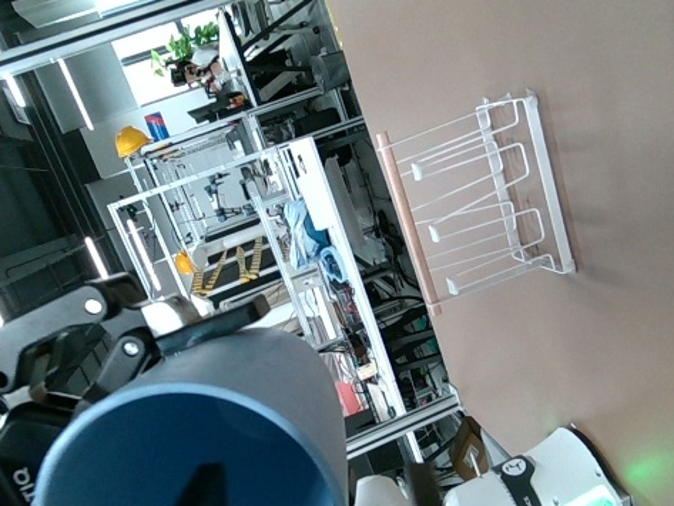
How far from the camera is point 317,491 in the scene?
19.1 cm

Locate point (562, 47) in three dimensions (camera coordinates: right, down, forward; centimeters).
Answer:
(23.4, -21.3, 57.8)

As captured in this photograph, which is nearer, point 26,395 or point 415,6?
point 26,395

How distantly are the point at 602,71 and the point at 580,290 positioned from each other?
0.939ft

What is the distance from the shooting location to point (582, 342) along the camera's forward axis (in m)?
0.744

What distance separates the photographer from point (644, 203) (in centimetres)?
53.4

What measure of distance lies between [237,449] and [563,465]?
753mm

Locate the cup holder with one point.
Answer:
[483, 207]

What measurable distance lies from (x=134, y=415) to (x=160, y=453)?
0.064 feet

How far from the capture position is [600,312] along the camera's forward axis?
2.208 feet

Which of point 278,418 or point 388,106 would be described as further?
point 388,106

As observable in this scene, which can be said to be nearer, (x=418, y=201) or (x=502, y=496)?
(x=502, y=496)

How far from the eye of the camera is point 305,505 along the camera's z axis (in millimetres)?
188

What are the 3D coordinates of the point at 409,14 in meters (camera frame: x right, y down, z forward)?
(0.119, -0.388, 0.920)

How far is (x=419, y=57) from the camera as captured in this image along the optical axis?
3.090 feet

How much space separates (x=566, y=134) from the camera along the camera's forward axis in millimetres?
622

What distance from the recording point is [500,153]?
0.781 metres

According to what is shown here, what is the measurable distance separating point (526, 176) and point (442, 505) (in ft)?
2.167
